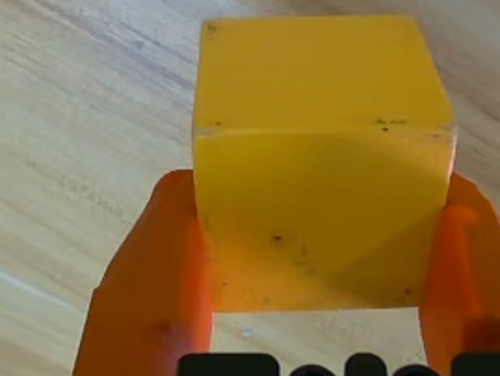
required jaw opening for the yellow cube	4.2 centimetres.
